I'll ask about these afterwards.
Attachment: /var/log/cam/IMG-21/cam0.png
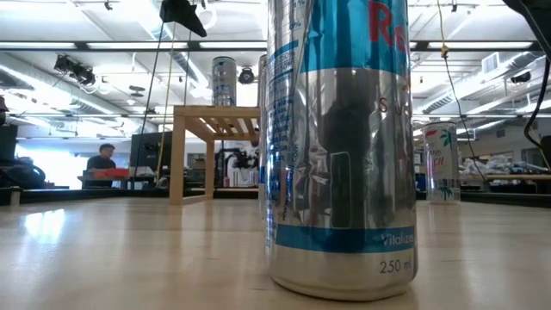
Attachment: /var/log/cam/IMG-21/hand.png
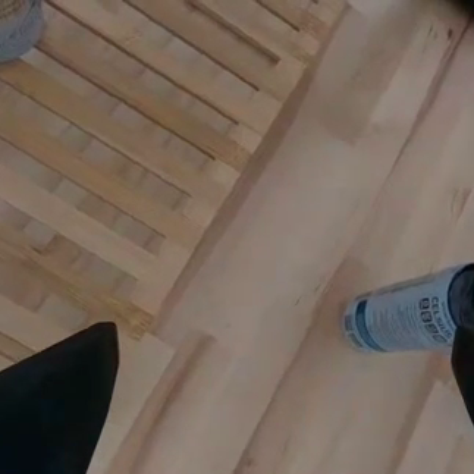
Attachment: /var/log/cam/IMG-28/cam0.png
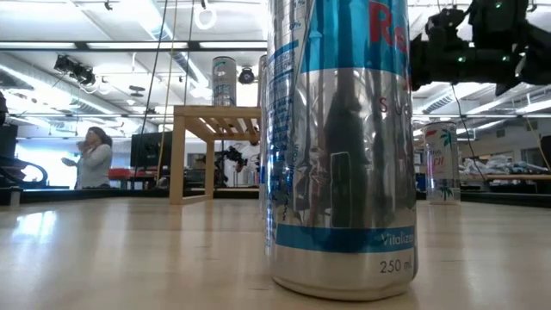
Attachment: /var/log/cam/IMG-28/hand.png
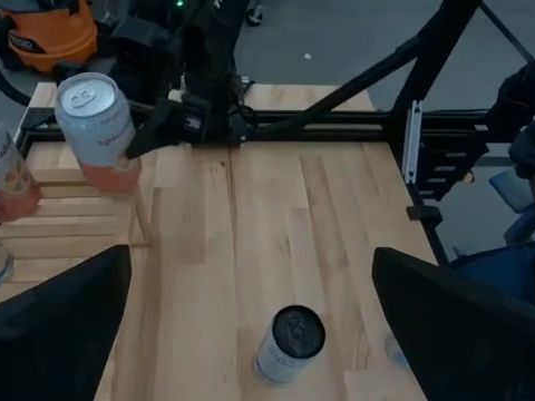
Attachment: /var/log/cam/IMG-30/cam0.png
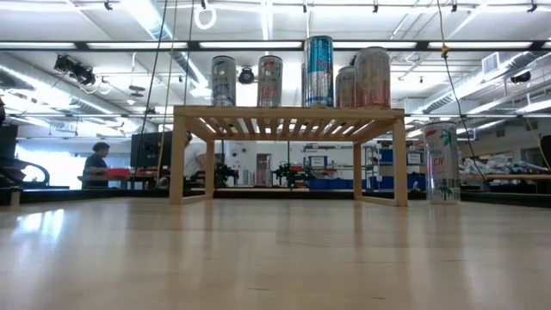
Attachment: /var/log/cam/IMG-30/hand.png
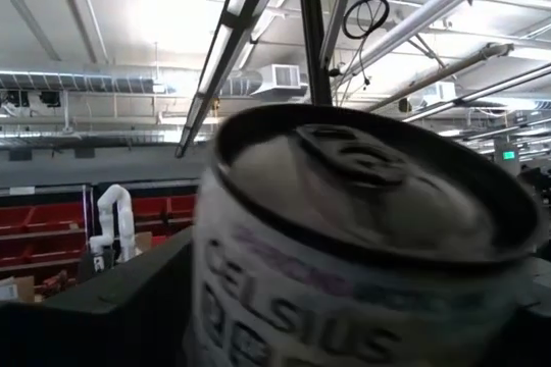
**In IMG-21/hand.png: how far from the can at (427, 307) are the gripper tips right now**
23.6 cm

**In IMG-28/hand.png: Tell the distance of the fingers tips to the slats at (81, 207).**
36.5 cm

